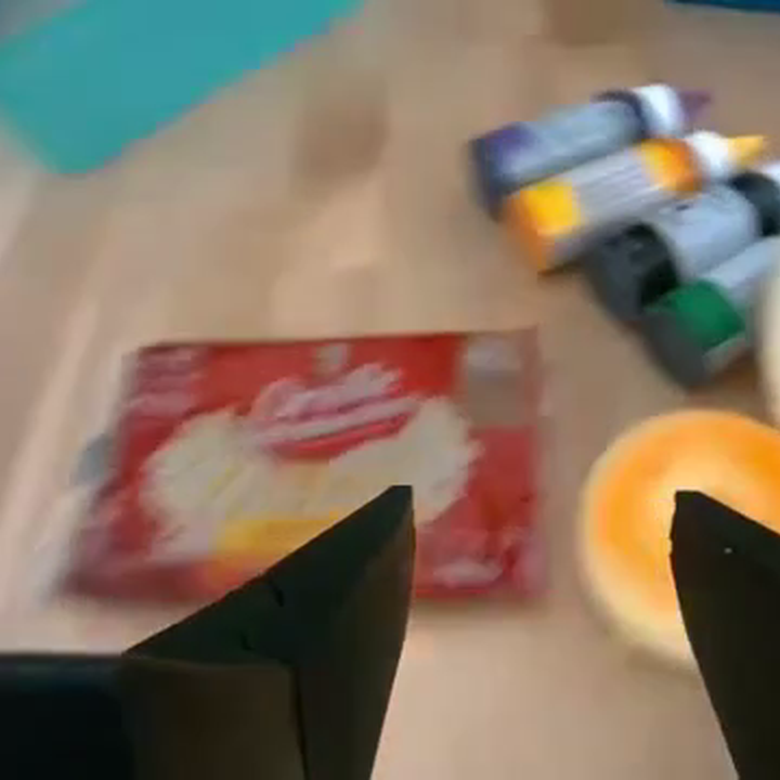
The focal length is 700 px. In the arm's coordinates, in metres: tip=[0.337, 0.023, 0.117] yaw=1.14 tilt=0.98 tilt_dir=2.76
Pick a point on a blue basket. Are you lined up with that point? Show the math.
Blue basket: at (85, 68)
Where the gripper would land if lowered straight down: (544, 705)
Gap right in the image ~ -0.206 m
Gap up in the image ~ 0.284 m
Image right, in the arm's axes = (cos(yaw), sin(yaw)) = (cos(1.14), sin(1.14)) = (0.418, 0.909)
Image up, in the arm's axes = (-sin(yaw), cos(yaw)) = (-0.909, 0.418)
Move = gap right * image right + gap up * image up = -0.206 * (0.418, 0.909) + 0.284 * (-0.909, 0.418) = (-0.344, -0.069) m
Target = tip + move = (0.337, 0.023) + (-0.344, -0.069) = (-0.007, -0.046) m
Length of the move = sqrt((-0.344)**2 + (-0.069)**2) = 0.351 m
Lined up (within 0.02 m)? 0.351 >= 0.02, so no
